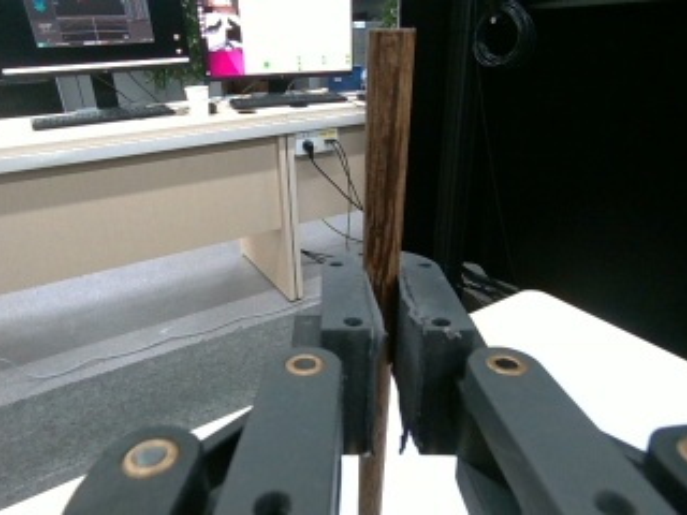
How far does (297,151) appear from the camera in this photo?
1.664 metres

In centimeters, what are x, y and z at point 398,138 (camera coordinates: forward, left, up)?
(8.8, -1.0, 2.3)

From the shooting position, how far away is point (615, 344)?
534 mm

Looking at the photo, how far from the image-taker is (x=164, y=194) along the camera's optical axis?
1.475 m

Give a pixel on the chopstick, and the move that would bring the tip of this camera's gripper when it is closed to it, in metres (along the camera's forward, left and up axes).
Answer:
(385,162), offset (-0.024, 0.000, 0.026)

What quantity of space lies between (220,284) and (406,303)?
6.812ft

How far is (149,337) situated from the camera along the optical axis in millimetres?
1714

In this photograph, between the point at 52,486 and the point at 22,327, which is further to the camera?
the point at 22,327

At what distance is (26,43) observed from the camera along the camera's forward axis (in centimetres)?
147.9

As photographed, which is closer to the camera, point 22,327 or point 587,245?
point 587,245

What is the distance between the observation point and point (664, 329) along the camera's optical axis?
1187mm

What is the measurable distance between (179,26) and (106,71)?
310 millimetres

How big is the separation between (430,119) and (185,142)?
77.0 cm

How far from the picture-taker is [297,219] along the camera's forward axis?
1790 mm

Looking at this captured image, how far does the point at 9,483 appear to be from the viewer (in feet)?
3.739

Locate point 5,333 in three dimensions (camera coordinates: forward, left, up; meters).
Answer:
(1.745, 1.291, -0.291)

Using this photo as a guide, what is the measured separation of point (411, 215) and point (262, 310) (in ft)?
2.309

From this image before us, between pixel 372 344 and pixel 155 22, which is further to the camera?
pixel 155 22
